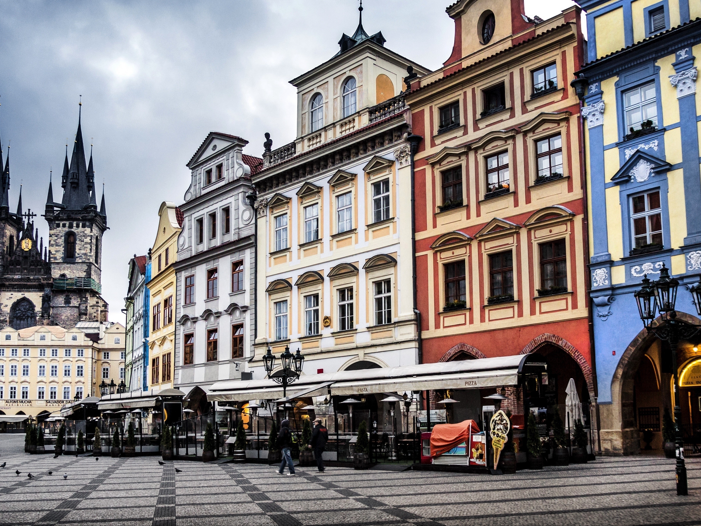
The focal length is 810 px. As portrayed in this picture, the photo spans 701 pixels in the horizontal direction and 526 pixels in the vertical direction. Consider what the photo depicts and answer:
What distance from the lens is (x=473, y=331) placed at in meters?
30.0

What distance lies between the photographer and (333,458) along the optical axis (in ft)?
87.2

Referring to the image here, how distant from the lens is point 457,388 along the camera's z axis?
76.9ft

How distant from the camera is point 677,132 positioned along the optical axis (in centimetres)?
2498

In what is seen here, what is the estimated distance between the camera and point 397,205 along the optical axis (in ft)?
110

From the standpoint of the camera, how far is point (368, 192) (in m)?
35.0

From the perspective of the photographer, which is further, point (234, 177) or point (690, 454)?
point (234, 177)

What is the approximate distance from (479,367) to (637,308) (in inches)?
223

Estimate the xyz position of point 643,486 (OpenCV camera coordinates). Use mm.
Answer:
(5875, 4484, 16242)

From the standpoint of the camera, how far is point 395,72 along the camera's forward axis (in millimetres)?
37909

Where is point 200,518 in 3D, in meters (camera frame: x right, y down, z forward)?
(-2.52, 4.29, 13.62)

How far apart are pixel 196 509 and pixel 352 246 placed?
2148 centimetres

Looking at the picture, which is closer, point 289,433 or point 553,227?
point 289,433

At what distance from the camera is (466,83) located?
3143cm

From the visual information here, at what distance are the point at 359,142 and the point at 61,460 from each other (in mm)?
18728

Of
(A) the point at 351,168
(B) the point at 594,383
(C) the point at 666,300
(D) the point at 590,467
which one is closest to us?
(C) the point at 666,300

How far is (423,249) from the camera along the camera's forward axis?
106 feet

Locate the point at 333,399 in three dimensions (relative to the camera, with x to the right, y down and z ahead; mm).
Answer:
(-673, 5354, 31656)

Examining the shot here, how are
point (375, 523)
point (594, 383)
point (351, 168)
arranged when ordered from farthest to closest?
point (351, 168) → point (594, 383) → point (375, 523)

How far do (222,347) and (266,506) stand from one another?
28326 mm

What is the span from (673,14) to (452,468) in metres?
15.7

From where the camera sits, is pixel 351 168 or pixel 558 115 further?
pixel 351 168

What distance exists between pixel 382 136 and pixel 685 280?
1462 cm
